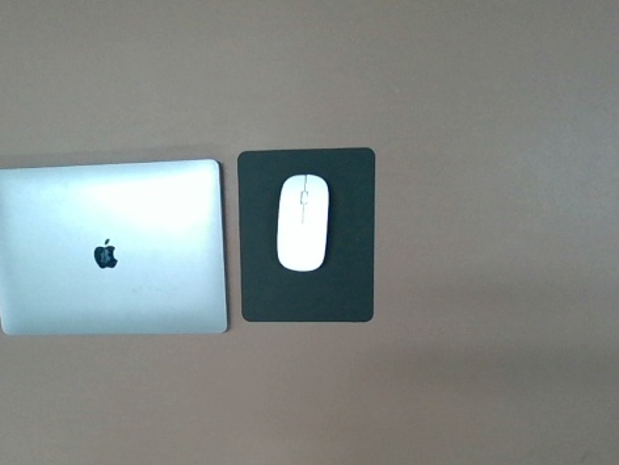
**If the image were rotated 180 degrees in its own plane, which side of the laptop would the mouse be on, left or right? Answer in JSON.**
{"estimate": "left"}

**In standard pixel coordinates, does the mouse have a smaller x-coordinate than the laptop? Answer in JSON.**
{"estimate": "no"}

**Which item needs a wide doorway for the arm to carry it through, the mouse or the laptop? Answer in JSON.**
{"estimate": "the laptop"}

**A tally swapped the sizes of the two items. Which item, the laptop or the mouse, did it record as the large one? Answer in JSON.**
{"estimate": "the mouse"}

